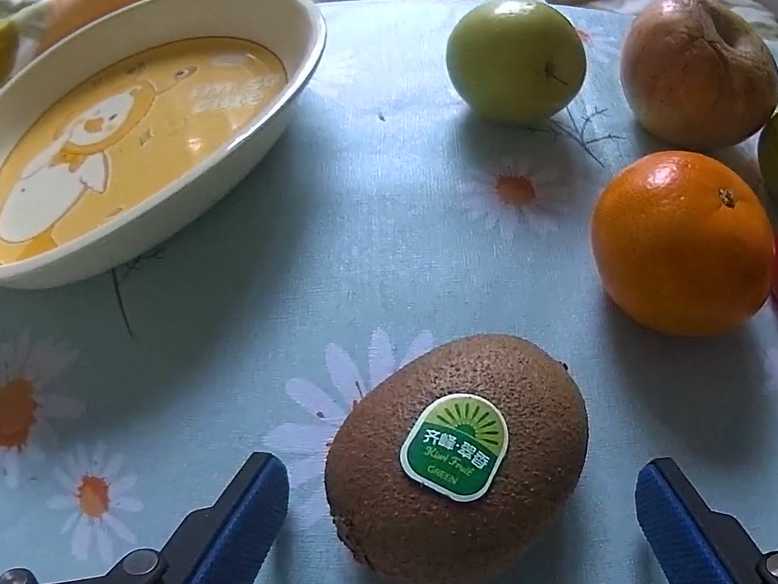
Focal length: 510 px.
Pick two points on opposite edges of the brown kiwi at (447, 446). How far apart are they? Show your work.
Actual size ≈ 4.6 cm
Edges: (390, 377), (529, 545)
Size in the image = √((529 - 390)² + (545 - 377)²) = 218 px
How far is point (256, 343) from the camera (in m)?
0.141
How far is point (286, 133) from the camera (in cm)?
18.8
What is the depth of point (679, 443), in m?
0.133
